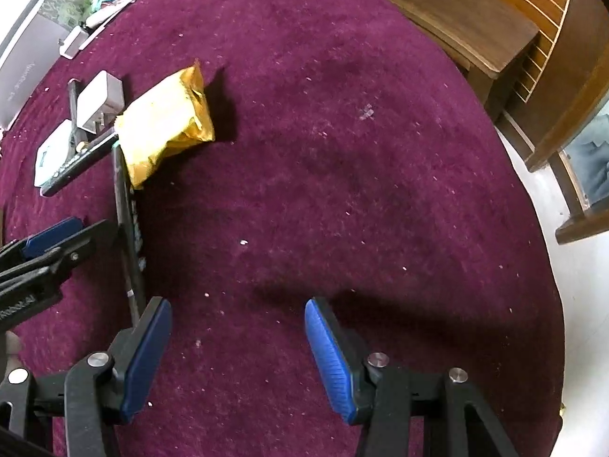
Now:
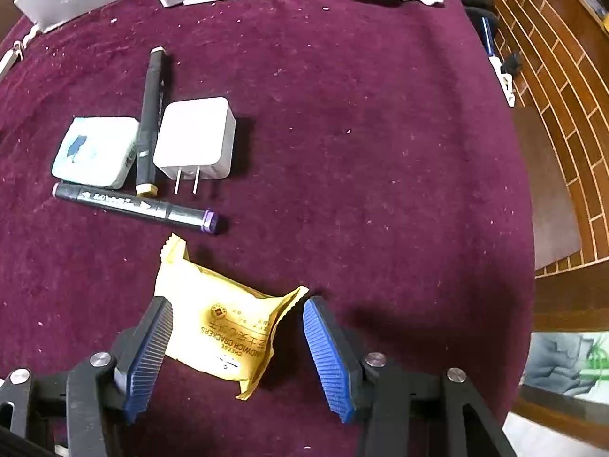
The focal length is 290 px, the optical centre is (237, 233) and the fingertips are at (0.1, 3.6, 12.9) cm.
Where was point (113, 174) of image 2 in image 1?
[64, 153]
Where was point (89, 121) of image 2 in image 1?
[46, 142]
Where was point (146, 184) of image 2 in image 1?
[80, 143]
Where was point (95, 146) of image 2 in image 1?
[52, 148]
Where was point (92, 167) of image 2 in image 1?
[53, 159]
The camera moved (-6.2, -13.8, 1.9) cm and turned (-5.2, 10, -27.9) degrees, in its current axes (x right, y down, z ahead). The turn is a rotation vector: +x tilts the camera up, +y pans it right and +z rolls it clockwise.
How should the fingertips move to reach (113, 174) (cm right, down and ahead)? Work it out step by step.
Same point in image 1: (64, 153)
Lens distortion: too large to triangulate
Estimated depth ≈ 18.3 cm
Right of the camera ≈ -8.5 cm
Down from the camera ≈ -4.1 cm
Offset = (right, down, depth) − fingertips = (-8.5, -4.1, 18.3) − (0.1, 3.6, 12.9) = (-8.6, -7.7, 5.4) cm
Between the fingers? no
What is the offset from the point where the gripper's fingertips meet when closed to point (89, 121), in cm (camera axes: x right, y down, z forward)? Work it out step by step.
Same point in image 1: (46, 142)
Lens distortion: too large to triangulate
Estimated depth ≈ 20.0 cm
Right of the camera ≈ -12.0 cm
Down from the camera ≈ -9.0 cm
Offset = (right, down, depth) − fingertips = (-12.0, -9.0, 20.0) − (0.1, 3.6, 12.9) = (-12.1, -12.6, 7.1) cm
Between the fingers? no
